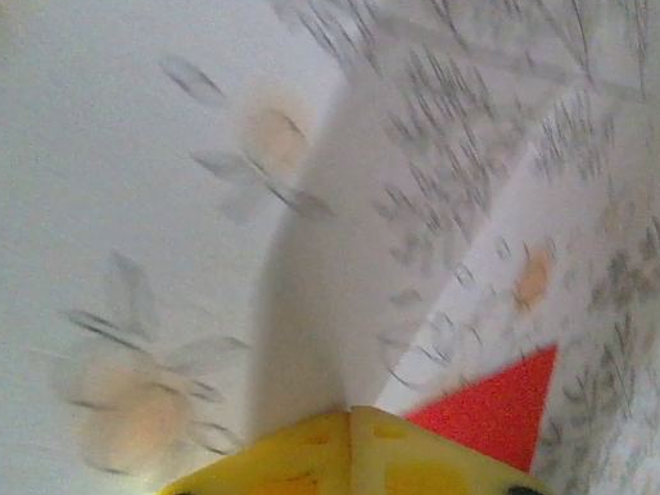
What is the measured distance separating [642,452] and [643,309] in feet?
0.371

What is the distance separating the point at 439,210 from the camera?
0.099 meters

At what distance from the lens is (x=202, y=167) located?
0.064 metres

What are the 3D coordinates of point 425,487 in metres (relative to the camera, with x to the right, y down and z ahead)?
(0.014, 0.035, 0.072)

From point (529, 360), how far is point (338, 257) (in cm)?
8.8

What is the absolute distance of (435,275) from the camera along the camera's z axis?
0.103m

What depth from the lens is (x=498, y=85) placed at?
10.2cm

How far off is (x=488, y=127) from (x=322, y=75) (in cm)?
4.5

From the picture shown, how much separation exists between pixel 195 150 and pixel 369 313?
45 mm

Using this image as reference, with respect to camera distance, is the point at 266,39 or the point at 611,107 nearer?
the point at 266,39

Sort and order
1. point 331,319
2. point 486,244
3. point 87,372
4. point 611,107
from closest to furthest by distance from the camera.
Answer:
point 87,372
point 331,319
point 486,244
point 611,107

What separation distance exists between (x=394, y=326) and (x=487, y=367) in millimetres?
43

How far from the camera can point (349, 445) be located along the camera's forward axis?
7.5 cm

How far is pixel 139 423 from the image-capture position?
67mm

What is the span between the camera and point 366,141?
0.082m

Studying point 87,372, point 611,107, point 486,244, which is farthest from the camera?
point 611,107

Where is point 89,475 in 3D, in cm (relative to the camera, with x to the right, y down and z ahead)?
(-3.1, 2.9, 6.4)

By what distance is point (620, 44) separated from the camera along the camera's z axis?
135 millimetres

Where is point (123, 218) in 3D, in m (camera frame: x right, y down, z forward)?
(-0.024, -0.003, 0.059)

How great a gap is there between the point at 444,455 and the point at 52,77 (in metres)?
0.068

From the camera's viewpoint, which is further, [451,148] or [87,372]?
[451,148]

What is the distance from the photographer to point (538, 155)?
0.391 feet

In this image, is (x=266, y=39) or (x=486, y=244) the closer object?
(x=266, y=39)
